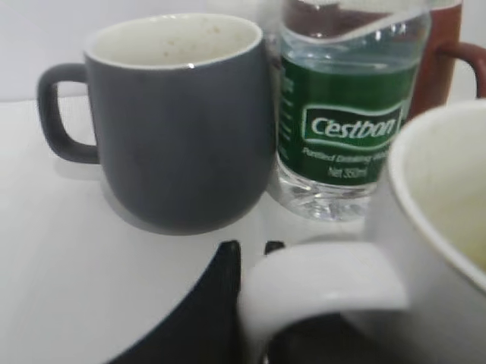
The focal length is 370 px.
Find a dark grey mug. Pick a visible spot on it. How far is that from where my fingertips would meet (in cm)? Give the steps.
Where the fingertips would meet: at (250, 267), depth ~ 12.0 cm
Dark grey mug: at (175, 121), depth ~ 14.5 cm
Ahead = object depth - fingertip depth = 14.5 - 12.0 = 2.5 cm
Right of the fingertips ~ -2.8 cm
Down from the fingertips ~ -5.0 cm
Straight-line distance = sqrt(ahead**2 + right**2 + down**2) = sqrt(2.5**2 + (-2.8)**2 + (-5.0)**2) = 6.3 cm
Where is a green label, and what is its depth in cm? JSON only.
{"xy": [345, 114], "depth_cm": 15.1}
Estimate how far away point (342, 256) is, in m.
0.08
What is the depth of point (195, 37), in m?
0.20
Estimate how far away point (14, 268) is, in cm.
17.0
